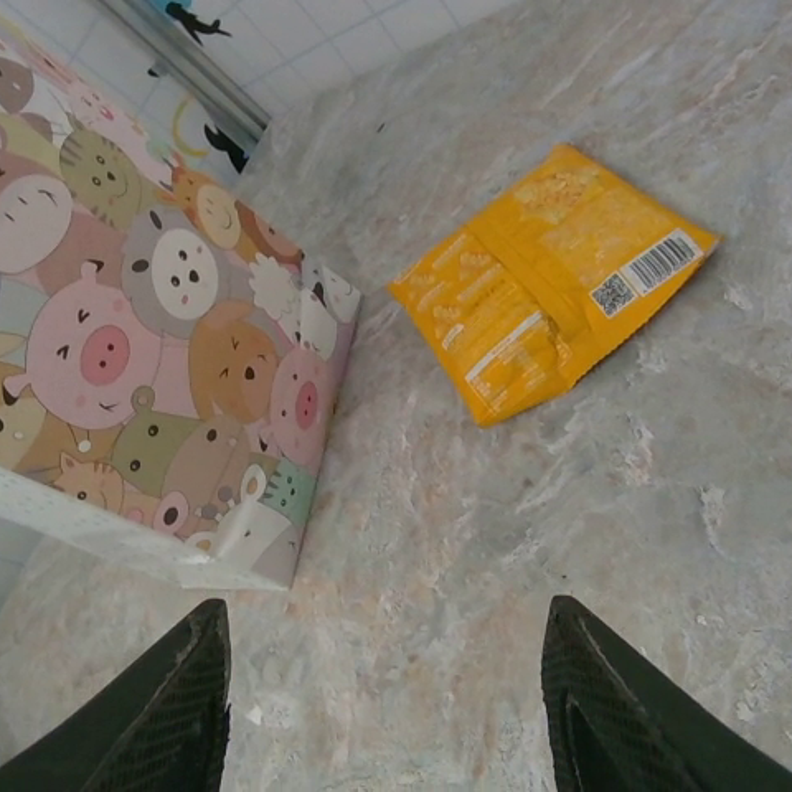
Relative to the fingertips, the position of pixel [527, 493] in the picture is higher.
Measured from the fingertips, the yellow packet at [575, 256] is 25.1 cm away.
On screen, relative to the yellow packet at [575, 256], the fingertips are lower.
